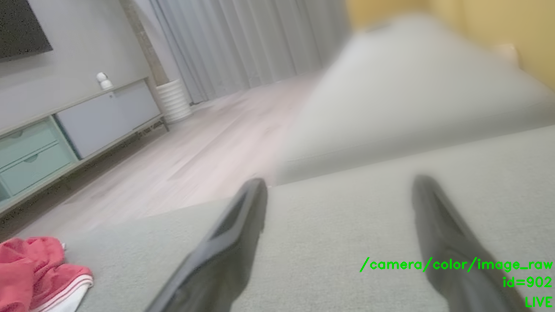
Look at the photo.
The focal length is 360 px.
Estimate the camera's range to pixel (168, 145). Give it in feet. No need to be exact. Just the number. 9
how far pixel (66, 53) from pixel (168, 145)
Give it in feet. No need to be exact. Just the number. 3
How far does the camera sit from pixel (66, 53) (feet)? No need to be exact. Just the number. 10
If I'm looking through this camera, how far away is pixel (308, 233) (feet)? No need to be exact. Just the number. 1
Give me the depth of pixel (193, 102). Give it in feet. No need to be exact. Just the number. 15
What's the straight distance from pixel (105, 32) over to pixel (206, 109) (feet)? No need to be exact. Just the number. 4
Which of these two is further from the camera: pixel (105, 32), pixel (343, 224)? pixel (105, 32)
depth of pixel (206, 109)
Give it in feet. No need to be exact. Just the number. 13
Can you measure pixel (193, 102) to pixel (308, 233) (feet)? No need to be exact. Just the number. 14
